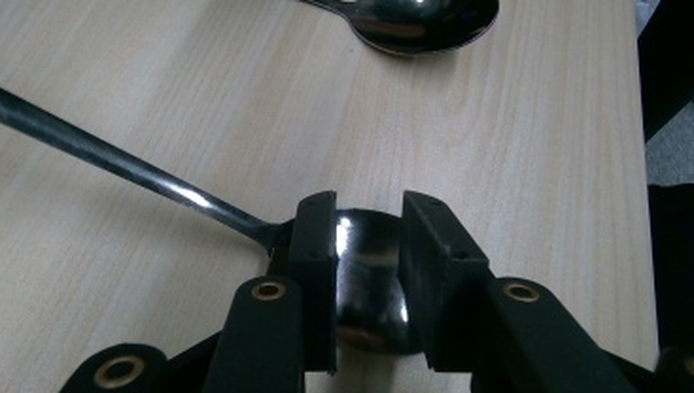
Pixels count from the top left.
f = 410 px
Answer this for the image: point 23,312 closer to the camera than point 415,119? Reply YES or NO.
YES
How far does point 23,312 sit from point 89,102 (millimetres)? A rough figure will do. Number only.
62
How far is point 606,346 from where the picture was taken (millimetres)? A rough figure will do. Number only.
113
